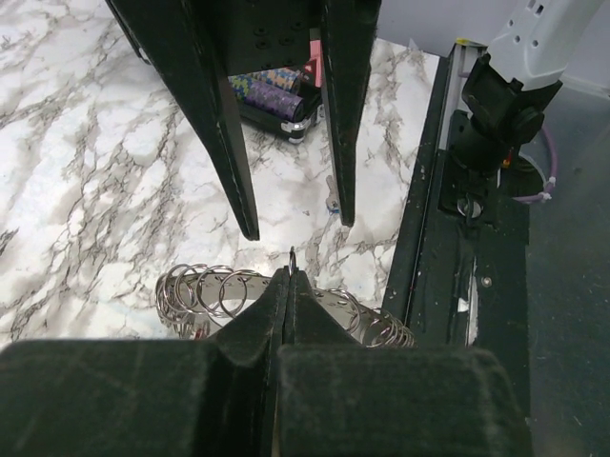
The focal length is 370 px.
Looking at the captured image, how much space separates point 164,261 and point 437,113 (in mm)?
444

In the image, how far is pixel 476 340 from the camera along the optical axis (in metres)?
0.370

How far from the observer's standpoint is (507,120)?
1.295ft

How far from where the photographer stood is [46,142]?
0.441 m

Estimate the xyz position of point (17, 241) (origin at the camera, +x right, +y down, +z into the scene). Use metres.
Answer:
(-0.290, 0.008, 0.370)

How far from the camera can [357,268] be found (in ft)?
1.314

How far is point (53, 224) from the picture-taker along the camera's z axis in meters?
0.385

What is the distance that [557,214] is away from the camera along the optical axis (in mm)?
476

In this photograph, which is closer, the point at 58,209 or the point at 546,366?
the point at 546,366

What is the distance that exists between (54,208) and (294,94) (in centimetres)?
30.3

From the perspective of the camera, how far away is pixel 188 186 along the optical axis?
0.432 meters

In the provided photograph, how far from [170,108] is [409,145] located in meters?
0.329

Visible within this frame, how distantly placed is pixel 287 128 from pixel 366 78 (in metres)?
0.348

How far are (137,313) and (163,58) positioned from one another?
290 millimetres

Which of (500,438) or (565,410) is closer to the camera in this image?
(500,438)

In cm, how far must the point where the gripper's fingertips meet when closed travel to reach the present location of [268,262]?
24.5

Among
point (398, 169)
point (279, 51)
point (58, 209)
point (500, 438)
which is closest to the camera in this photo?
point (500, 438)

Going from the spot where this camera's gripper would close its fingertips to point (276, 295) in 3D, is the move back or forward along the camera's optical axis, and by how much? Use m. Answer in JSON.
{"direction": "back", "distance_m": 0.035}

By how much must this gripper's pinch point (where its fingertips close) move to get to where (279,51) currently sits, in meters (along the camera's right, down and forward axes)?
(-0.006, -0.098, 0.013)

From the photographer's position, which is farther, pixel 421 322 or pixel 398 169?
pixel 398 169

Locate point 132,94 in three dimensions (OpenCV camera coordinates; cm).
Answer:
(-23.7, -18.8, 50.3)

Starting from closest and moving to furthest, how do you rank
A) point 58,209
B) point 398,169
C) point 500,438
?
point 500,438 → point 58,209 → point 398,169

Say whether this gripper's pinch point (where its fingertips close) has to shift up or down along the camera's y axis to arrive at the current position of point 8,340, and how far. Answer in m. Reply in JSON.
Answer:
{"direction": "down", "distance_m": 0.074}

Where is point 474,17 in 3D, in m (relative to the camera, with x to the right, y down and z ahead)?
(0.289, -0.374, 0.641)

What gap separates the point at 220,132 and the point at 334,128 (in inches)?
1.56

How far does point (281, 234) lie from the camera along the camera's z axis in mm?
412

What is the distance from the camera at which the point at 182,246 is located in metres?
0.390
